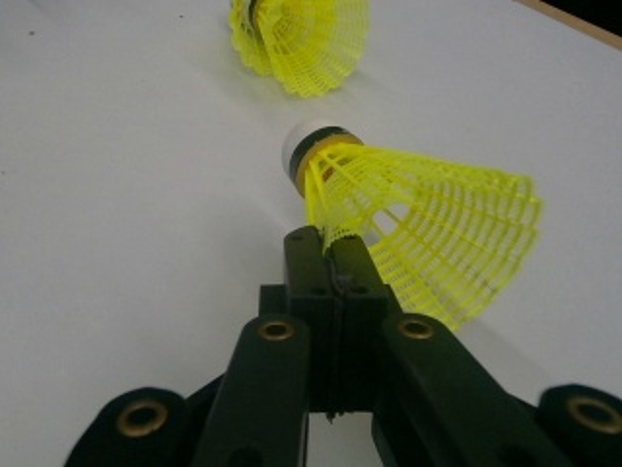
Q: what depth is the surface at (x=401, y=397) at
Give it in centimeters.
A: 6.4 centimeters.
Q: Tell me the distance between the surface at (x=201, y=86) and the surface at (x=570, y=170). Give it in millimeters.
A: 214 millimeters.
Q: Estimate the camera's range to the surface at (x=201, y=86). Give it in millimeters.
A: 238 millimeters.
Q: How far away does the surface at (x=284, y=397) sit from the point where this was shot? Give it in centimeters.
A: 5.6 centimeters.
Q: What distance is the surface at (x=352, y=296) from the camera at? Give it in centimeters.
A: 7.8 centimeters.
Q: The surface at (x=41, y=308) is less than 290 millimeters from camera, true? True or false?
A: True.
